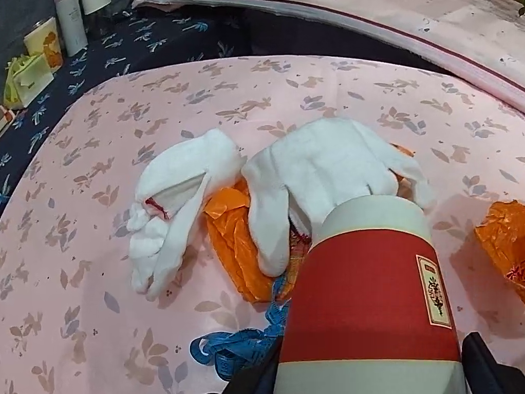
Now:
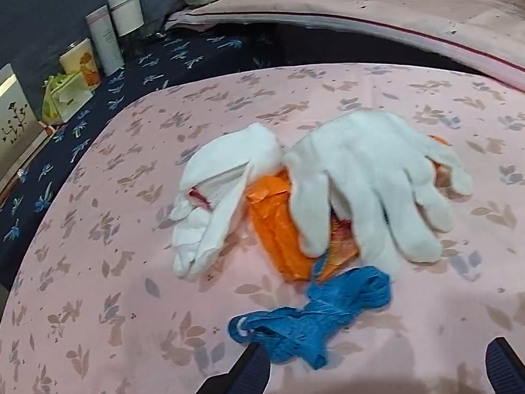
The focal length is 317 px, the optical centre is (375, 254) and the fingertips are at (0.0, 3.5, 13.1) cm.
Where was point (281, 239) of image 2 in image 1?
[239, 257]
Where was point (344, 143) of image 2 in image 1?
[306, 157]
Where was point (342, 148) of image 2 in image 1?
[303, 163]
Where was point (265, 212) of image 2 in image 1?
[224, 229]
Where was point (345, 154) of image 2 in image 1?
[307, 169]
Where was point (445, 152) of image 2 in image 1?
[408, 164]
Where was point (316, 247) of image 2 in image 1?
[275, 266]
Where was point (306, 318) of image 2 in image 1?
[267, 341]
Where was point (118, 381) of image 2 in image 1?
out of view
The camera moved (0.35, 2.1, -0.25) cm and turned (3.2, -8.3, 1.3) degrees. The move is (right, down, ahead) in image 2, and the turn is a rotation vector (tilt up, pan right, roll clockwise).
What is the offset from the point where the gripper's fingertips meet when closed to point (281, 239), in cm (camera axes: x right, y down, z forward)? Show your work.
Same point in image 1: (239, 257)
Lens distortion: small
Without the rotation = (239, 257) rotated by (-3.2, 8.3, -1.3) degrees = (291, 277)
Parallax in y = 277 − 239 = 38 px
Pixels from centre = 277 − 254 = 23 px
Depth = (focal length × move down − pixels from centre × move ahead) / parallax = (317 × 2.1 − 23 × (-0.25)) / 38 = (665.7 − (-5.75)) / 38 = 671.45 / 38 = 17.7 cm
Right of the camera ≈ -5.4 cm
Down from the camera ≈ -0.9 cm
From the fingertips = (right, down, depth) − fingertips = (-5.4, -0.9, 17.7) − (0.0, 3.5, 13.1) = (-5.4, -4.4, 4.6) cm
Between the fingers? no
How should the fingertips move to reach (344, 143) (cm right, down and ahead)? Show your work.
Same point in image 1: (306, 157)
Lens distortion: small
Without the rotation = (306, 157) rotated by (-3.2, 8.3, -1.3) degrees = (352, 179)
Parallax in y = 179 − 143 = 36 px
Pixels from centre = 179 − 254 = -75 px
Depth = (focal length × move down − pixels from centre × move ahead) / parallax = (317 × 2.1 − (-75) × (-0.25)) / 36 = (665.7 − 18.75) / 36 = 646.95 / 36 = 18.0 cm
Right of the camera ≈ -1.8 cm
Down from the camera ≈ -6.6 cm
From the fingertips = (right, down, depth) − fingertips = (-1.8, -6.6, 18.0) − (0.0, 3.5, 13.1) = (-1.8, -10.1, 4.9) cm
Between the fingers? no
